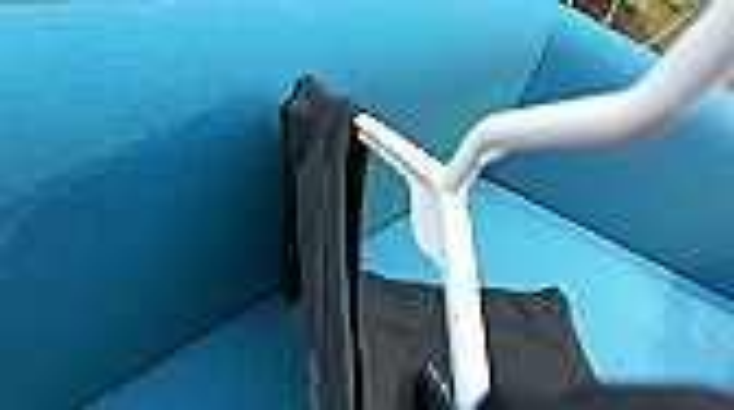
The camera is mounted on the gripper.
> Please compute the straight-line distance between pixel (225, 50) and pixel (150, 80). (Unit: centimeters)
Approx. 6 centimetres.
> Is there a sofa in view?
Yep.
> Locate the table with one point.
I can't spot any table.
